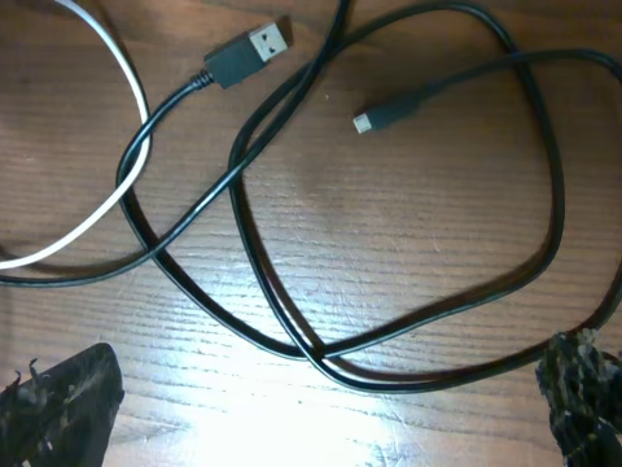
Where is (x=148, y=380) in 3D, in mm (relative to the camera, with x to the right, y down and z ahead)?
(-80, 72, 208)

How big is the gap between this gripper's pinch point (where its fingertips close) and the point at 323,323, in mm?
100

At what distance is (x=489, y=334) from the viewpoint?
187mm

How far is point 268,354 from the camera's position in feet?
0.654

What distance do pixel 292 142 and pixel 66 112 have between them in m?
0.106

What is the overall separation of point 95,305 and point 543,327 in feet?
0.687

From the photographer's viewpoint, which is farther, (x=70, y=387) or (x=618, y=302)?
(x=618, y=302)

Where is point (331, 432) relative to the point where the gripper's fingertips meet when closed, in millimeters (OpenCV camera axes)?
(8, 61, 106)

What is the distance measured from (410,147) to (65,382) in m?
0.150

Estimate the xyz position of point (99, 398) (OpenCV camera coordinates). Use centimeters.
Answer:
(-4.4, 3.4, 8.8)

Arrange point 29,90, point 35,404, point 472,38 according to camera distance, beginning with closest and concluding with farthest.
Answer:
point 35,404
point 472,38
point 29,90

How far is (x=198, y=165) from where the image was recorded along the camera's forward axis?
191 mm

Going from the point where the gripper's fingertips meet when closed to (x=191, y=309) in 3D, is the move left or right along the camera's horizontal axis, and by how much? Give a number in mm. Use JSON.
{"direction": "left", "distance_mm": 58}

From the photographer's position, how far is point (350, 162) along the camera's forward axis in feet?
0.603

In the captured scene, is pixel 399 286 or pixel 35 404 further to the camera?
pixel 399 286

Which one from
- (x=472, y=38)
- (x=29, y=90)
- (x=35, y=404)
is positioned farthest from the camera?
(x=29, y=90)

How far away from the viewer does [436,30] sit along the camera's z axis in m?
0.173

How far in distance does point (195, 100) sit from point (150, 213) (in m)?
0.055

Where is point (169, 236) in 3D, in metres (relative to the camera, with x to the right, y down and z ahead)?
(-0.065, 0.001, 0.194)

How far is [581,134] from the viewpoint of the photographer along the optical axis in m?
0.172

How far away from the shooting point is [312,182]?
18.7 centimetres

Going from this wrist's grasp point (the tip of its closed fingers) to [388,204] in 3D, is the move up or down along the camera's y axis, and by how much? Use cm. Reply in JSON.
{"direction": "up", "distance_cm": 4.7}

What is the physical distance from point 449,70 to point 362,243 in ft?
0.268

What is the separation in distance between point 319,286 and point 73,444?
12.2cm

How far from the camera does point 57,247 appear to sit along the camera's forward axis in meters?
0.194

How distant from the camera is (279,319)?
0.193m

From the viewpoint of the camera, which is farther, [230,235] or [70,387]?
[230,235]
